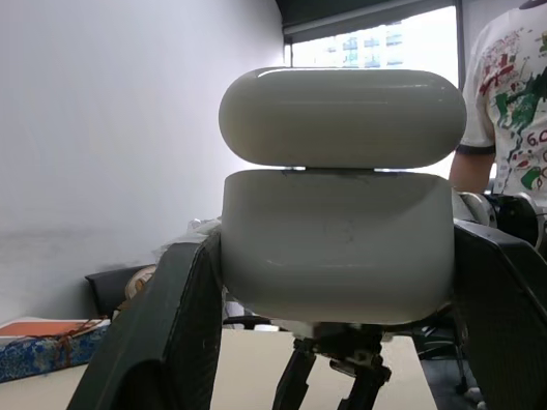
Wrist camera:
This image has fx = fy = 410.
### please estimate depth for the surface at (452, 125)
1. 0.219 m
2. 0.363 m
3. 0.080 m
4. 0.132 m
3

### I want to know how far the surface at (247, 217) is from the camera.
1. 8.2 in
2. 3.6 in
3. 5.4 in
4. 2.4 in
2

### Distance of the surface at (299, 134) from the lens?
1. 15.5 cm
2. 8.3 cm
2

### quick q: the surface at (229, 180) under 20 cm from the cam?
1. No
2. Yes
2

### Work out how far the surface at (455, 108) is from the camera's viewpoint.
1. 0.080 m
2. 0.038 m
1

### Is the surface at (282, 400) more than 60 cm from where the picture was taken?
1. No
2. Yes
1

